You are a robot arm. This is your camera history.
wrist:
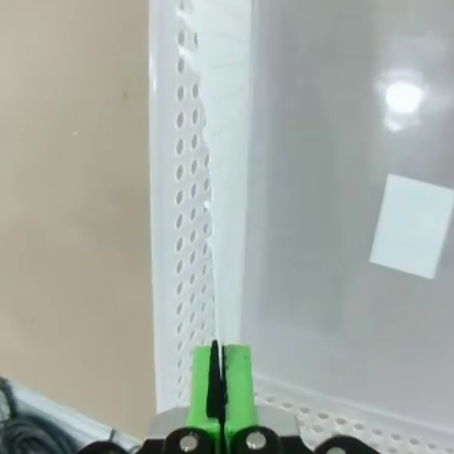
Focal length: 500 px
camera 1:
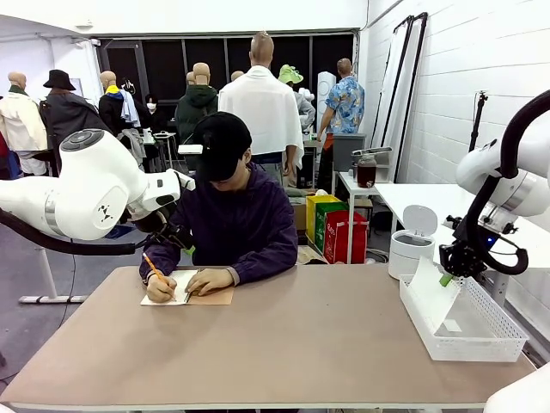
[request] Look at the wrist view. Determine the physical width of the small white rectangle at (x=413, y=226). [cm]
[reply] 4 centimeters.
